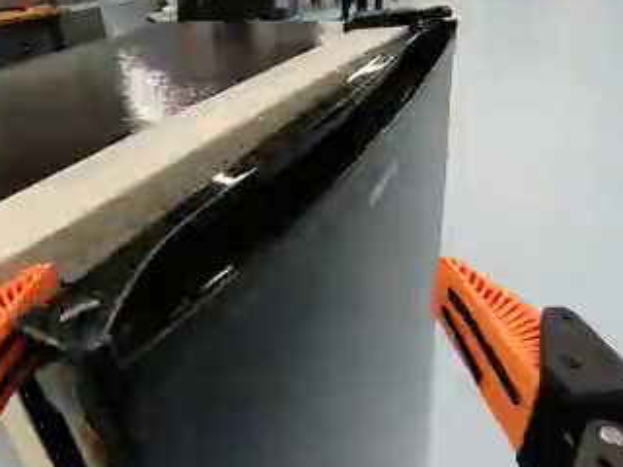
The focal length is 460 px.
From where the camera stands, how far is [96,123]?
0.262 meters

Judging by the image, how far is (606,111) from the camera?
7.318 feet

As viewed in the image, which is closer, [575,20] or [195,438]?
[195,438]

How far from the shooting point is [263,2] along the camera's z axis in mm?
1928

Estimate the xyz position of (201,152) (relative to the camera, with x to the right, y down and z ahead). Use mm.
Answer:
(-56, -41, 228)

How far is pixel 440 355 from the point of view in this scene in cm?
112.1

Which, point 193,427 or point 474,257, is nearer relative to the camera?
point 193,427

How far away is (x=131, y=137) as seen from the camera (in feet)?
0.797

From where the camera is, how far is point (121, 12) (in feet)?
9.297

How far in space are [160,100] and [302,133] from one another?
108 mm

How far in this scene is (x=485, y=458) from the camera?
0.933m

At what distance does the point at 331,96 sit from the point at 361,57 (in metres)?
0.073

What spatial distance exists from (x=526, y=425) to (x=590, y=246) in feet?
4.831

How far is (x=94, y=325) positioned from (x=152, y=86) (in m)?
0.233

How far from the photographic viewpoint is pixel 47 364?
0.479 ft

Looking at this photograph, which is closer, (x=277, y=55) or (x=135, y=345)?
(x=135, y=345)

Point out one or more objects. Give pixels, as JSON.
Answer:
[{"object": "fridge", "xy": [289, 302]}]

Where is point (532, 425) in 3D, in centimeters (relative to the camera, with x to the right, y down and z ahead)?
(5.5, 4.7, 13.4)
